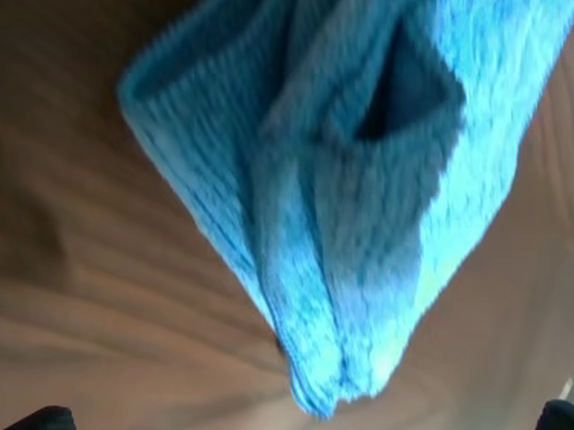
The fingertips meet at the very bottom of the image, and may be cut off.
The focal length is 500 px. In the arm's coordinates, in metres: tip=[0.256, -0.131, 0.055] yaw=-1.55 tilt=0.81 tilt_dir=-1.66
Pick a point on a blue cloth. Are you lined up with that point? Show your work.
Blue cloth: pixel (328, 100)
Spot straight below the gripper: (116, 288)
Offset right in the image ≈ 0.028 m
Offset up in the image ≈ 0.054 m
Image right, in the arm's axes = (cos(yaw), sin(yaw)) = (cos(-1.55), sin(-1.55)) = (0.021, -1.000)
Image up, in the arm's axes = (-sin(yaw), cos(yaw)) = (1.000, 0.021)
Move = offset right × image right + offset up × image up = 0.028 × (0.021, -1.000) + 0.054 × (1.000, 0.021) = (0.055, -0.027) m
New position = tip + move = (0.256, -0.131) + (0.055, -0.027) = (0.311, -0.158) m
Length of the move = √(0.055² + (-0.027)²) = 0.061 m
Lined up (within 0.02 m)? 0.061 ≥ 0.02, so no
